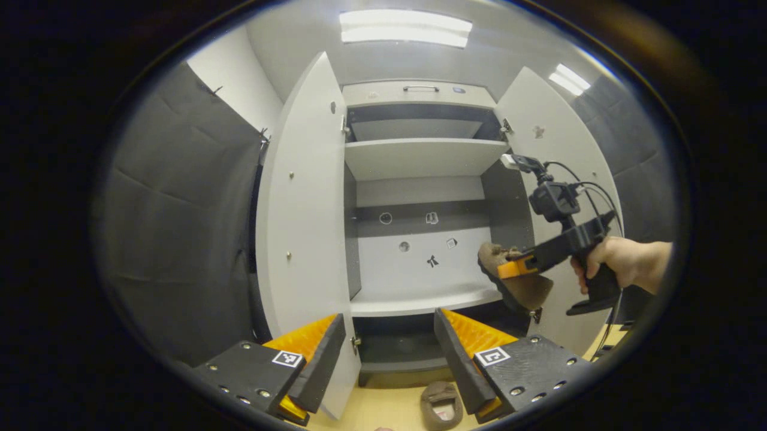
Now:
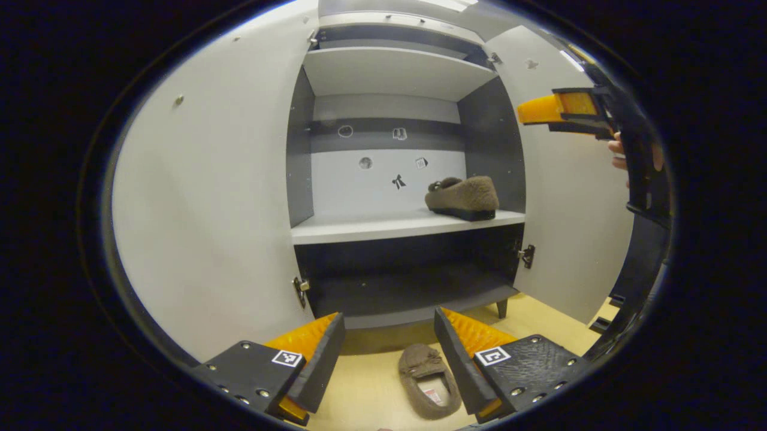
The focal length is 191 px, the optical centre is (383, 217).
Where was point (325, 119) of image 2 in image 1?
[367, 206]
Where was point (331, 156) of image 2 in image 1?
[374, 241]
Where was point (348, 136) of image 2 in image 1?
[388, 222]
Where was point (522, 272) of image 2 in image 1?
[533, 327]
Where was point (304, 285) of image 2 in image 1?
[357, 341]
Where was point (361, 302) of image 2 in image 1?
[398, 356]
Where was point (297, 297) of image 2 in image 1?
[352, 350]
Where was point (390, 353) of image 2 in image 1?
[416, 388]
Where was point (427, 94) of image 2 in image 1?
[452, 175]
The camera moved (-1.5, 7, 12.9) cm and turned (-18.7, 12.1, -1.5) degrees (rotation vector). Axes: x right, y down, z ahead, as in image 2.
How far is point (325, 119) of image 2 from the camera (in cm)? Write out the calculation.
Same point in image 1: (367, 206)
Lens distortion: too large to triangulate
Depth by eye ≈ 49.1 cm
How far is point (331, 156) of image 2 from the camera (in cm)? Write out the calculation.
Same point in image 1: (374, 241)
Lens distortion: too large to triangulate
Depth by eye ≈ 52.0 cm
